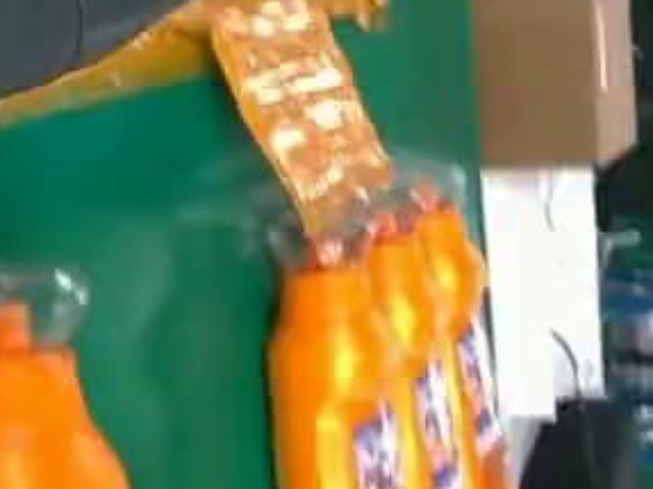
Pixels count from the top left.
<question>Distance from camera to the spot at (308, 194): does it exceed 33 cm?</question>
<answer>yes</answer>
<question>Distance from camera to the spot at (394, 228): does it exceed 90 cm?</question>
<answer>no</answer>
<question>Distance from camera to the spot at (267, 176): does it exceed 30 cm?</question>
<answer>yes</answer>
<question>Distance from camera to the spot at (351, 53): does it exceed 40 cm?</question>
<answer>yes</answer>
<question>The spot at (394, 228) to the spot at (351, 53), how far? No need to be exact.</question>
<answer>around 14 cm</answer>
